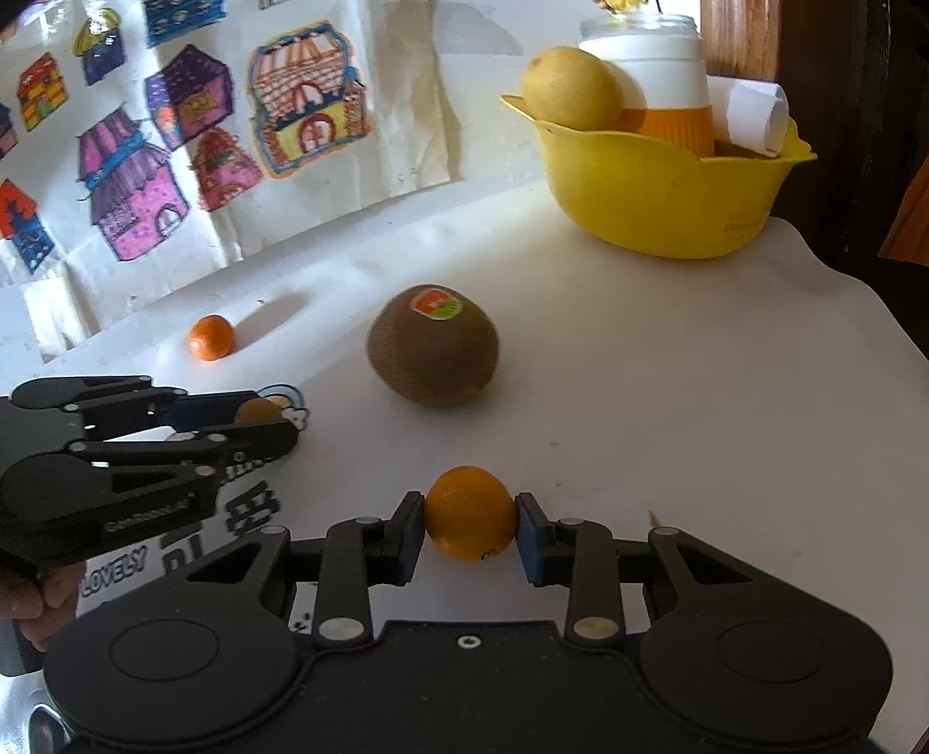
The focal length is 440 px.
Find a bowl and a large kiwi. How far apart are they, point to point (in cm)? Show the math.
Bowl: at (668, 198), depth ≈ 20.5 cm
Large kiwi: at (433, 345), depth ≈ 18.5 cm
Difference across the image ≈ 15.5 cm
Depth difference = 20.5 - 18.5 = 2.0 cm
Total distance = √(difference across the image² + depth difference²) = √(15.5² + 2.0²) = 15.6 cm
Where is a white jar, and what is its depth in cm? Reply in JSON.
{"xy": [645, 70], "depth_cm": 17.9}
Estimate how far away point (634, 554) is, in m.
0.086
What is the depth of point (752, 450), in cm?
17.3
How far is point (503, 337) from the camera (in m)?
0.239
